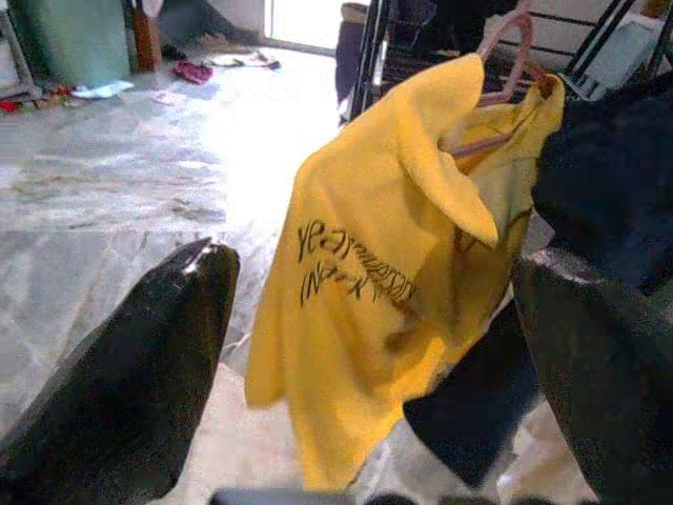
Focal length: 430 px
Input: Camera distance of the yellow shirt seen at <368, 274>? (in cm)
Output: 31.7 cm
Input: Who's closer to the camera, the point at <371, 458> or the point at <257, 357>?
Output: the point at <257, 357>
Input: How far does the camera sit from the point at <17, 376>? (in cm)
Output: 86.2 cm
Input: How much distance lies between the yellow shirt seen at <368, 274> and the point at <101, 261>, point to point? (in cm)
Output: 103.7 cm
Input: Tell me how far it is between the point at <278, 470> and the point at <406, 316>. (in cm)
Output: 57.9 cm
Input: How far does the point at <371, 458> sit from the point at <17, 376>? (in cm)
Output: 73.1 cm
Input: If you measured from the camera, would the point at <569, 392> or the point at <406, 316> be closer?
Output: the point at <569, 392>
